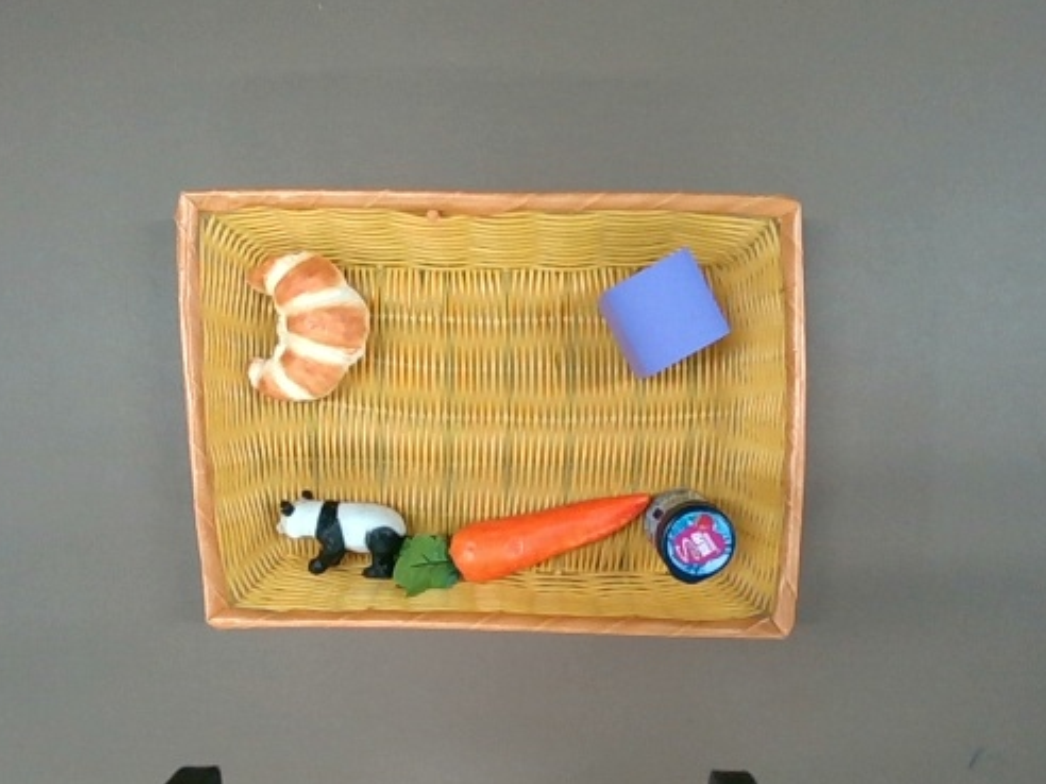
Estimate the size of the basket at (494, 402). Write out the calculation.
True size: about 39.7 cm
Edge pixels: (188, 411), (803, 416)
Apparent size = sqrt((803 - 188)^2 + (416 - 411)^2) = 615 px
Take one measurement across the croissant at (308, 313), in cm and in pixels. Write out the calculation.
True size: about 9.4 cm
Edge pixels: (307, 253), (310, 398)
Apparent size = sqrt((310 - 307)^2 + (398 - 253)^2) = 145 px
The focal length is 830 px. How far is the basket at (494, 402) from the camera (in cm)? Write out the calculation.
Depth = focal length * true size / apparent size = 830 * 39.7 / 615 = 53.6 cm
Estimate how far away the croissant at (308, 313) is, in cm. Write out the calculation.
Depth = focal length * true size / apparent size = 830 * 9.4 / 145 = 53.8 cm
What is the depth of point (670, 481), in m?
0.590
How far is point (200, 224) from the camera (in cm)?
52.9
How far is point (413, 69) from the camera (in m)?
0.563
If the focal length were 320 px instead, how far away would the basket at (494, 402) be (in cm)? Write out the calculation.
Depth = focal length * true size / apparent size = 320 * 39.7 / 615 = 20.7 cm
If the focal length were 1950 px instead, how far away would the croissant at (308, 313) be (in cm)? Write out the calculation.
Depth = focal length * true size / apparent size = 1950 * 9.4 / 145 = 126.4 cm
